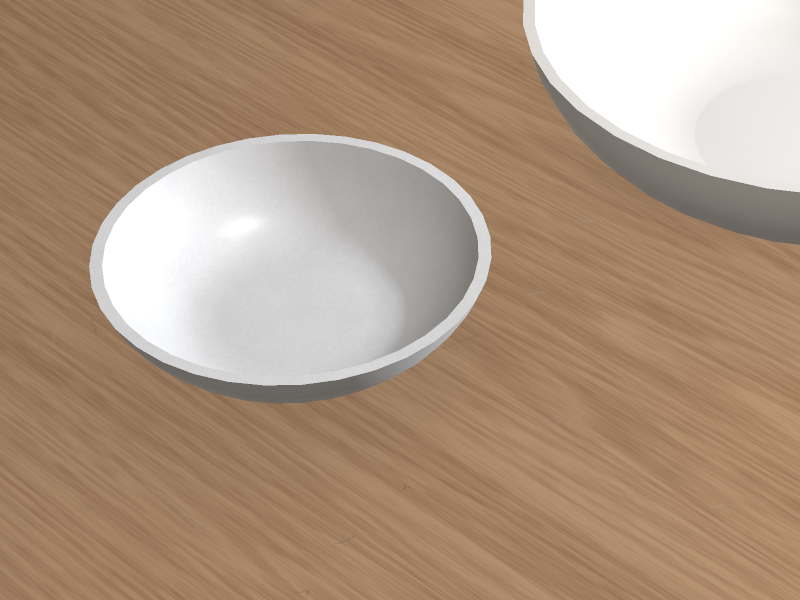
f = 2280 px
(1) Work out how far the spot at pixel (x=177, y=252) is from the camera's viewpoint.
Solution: That's 22.0in.
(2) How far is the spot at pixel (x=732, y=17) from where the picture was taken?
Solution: Its depth is about 24.9in.
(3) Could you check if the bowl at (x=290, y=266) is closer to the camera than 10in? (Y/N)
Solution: N
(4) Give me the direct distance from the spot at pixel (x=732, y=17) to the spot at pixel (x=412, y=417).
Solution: That's roughly 6.9in.
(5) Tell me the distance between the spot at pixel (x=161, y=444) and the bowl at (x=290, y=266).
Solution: The distance is about 2.6in.
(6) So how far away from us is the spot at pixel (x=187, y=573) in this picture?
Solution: It's 19.2in away.
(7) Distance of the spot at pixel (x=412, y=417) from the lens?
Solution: The spot at pixel (x=412, y=417) sits about 20.7in away.
